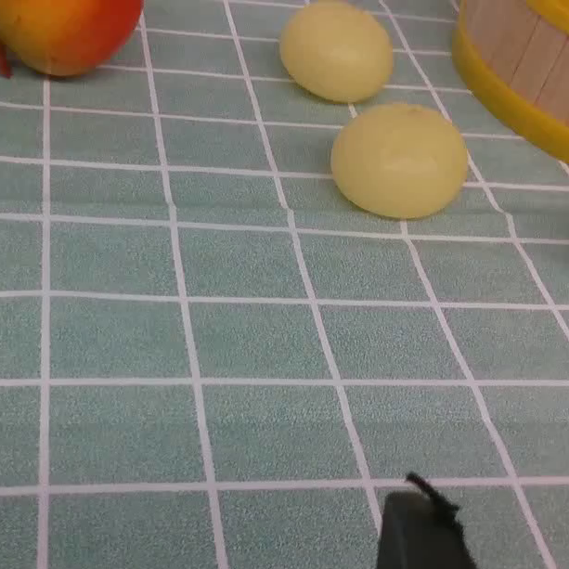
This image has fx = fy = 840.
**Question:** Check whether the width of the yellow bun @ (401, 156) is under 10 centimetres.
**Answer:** Yes.

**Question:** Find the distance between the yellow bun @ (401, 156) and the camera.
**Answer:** Around 33.2 centimetres.

